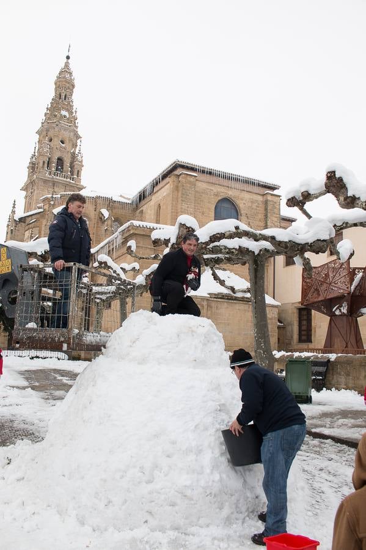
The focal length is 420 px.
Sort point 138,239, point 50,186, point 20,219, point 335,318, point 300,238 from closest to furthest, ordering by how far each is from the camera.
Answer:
point 300,238 → point 335,318 → point 138,239 → point 20,219 → point 50,186

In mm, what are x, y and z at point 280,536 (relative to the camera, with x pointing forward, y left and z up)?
(2520, -580, -1549)

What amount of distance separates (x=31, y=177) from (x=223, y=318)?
40.1 meters

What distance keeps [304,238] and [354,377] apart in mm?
4927

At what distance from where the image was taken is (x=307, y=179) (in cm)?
904

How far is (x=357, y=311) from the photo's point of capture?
16250 millimetres

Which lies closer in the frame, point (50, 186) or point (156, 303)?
point (156, 303)

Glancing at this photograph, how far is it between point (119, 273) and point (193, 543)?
1505 centimetres

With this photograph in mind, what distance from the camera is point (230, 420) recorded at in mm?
3680

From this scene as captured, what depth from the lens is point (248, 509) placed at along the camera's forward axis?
3.30 metres

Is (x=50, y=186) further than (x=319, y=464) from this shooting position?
Yes

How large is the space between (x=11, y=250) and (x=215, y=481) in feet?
10.8

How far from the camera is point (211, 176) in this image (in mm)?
30141

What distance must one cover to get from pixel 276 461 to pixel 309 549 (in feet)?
2.36

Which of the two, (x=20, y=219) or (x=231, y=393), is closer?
(x=231, y=393)

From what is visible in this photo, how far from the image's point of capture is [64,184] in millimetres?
53938

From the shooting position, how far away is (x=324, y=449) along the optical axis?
5660 mm

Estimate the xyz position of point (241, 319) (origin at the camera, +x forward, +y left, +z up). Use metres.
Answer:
(25.86, -3.57, -2.70)

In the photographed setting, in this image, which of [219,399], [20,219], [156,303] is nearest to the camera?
[219,399]

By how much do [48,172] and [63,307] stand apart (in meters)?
52.9

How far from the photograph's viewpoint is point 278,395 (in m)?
3.18

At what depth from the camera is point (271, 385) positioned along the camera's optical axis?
3.19 m

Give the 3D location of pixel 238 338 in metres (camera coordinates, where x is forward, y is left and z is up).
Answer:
(25.44, -3.33, -3.79)
